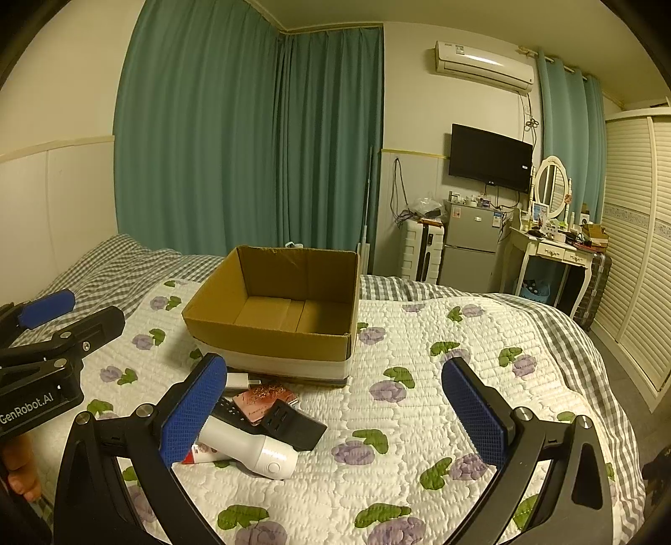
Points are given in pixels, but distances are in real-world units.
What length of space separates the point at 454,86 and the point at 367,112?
814mm

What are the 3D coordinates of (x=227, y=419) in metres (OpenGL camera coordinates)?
(-0.131, -0.167, -0.262)

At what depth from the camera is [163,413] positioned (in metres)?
0.060

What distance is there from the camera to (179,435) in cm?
6.2

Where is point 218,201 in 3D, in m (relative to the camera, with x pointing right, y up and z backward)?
(-0.748, 0.515, -1.486)

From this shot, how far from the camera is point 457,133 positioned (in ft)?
5.341

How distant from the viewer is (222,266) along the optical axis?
39.1 centimetres

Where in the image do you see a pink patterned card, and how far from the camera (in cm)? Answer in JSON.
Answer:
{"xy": [262, 400], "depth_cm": 29.3}

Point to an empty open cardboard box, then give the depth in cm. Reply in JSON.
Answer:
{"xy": [269, 340], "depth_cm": 28.5}

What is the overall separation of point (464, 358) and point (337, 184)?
202.3 centimetres

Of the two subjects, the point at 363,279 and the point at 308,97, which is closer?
the point at 363,279

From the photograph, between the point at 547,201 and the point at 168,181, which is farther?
the point at 547,201

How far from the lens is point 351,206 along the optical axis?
2213 millimetres

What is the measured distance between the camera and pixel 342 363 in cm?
29.8

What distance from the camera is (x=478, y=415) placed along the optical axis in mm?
71

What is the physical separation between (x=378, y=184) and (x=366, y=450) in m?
2.081

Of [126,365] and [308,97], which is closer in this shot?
[126,365]

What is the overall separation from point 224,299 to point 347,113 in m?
2.131

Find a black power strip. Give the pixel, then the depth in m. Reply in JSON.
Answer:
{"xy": [294, 426], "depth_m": 0.236}

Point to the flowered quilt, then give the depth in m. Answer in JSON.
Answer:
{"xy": [420, 419], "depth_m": 0.281}

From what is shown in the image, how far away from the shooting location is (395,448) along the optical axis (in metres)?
0.245
